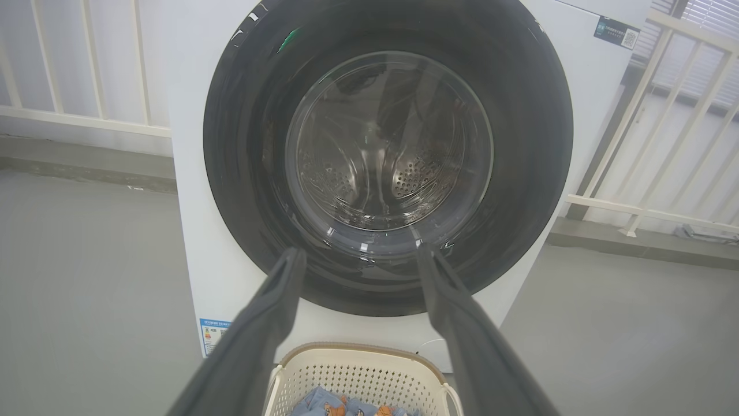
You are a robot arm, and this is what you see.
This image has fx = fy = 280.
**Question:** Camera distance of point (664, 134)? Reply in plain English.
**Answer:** Looks like 47.1 inches.

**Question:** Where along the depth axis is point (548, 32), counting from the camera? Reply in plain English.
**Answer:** Roughly 13.3 inches from the viewpoint.

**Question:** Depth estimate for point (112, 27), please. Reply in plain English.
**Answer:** It's 36.9 inches away.

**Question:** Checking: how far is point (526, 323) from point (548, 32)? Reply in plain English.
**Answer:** roughly 30.9 inches

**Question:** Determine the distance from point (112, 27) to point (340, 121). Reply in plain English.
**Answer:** It comes to 44.4 inches.

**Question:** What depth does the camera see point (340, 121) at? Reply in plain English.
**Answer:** Looks like 15.5 inches.

